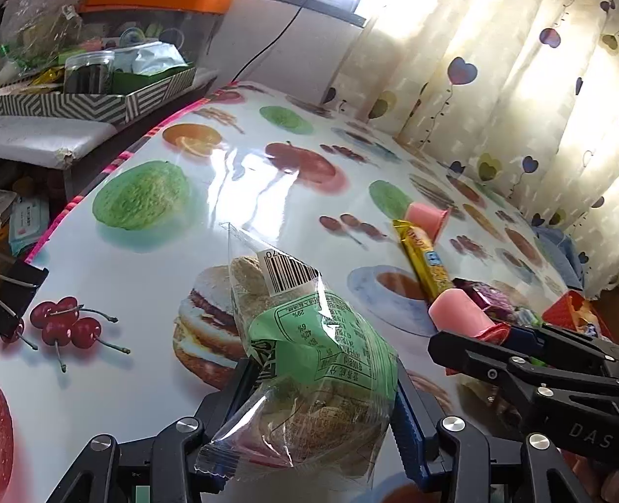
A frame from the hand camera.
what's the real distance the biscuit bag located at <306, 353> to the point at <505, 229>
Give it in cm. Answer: Approximately 56.8 cm
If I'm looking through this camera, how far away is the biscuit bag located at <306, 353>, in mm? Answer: Approximately 77 mm
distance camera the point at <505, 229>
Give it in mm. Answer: Approximately 496 mm
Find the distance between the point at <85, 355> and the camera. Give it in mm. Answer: Approximately 114 mm
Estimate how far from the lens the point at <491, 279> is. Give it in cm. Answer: Approximately 32.0 cm
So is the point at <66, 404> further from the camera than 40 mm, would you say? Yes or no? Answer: Yes
